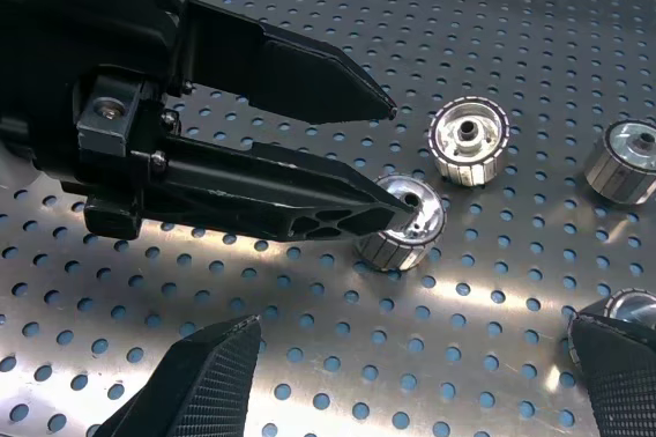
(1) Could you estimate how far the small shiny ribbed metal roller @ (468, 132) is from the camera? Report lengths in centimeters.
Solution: 24.8 cm
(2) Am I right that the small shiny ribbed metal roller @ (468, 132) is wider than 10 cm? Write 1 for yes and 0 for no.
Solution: 0
